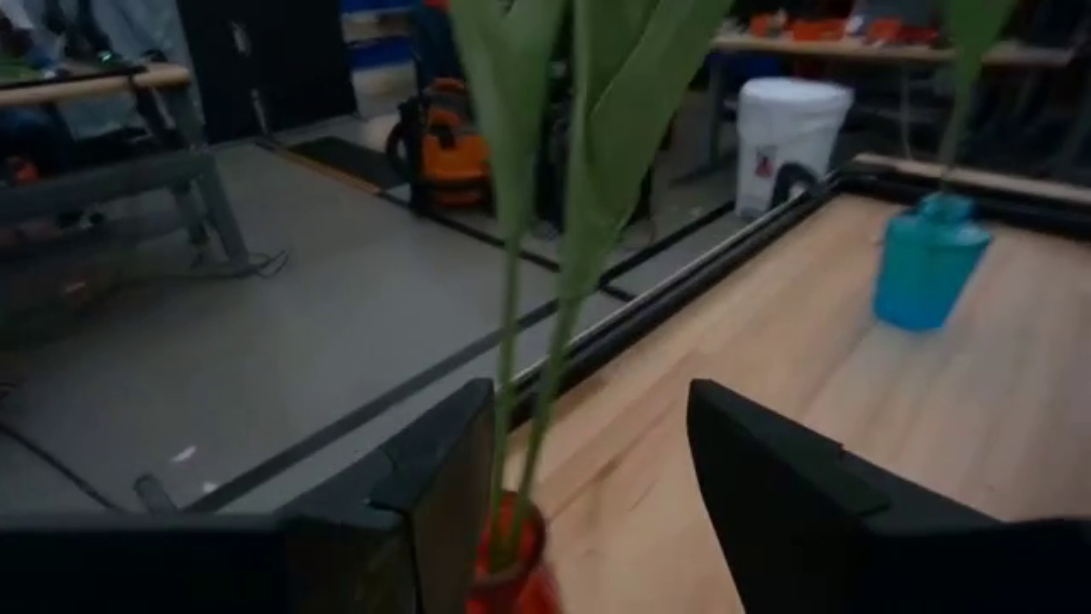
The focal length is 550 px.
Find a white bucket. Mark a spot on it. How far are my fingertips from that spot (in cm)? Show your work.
Where the fingertips would meet: at (600, 408), depth ≈ 11.0 cm
White bucket: at (793, 110), depth ≈ 221.0 cm
Forward = object depth - fingertip depth = 221.0 - 11.0 = 210.0 cm
Right of the fingertips ≈ 97.5 cm
Down from the fingertips ≈ -83.3 cm
Total distance = sqrt(forward^2 + right^2 + down^2) = sqrt(210.0^2 + 97.5^2 + (-83.3)^2) = 246.1 cm
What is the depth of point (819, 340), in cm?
42.9
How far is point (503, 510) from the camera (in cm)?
17.6
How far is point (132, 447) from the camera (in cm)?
152.8
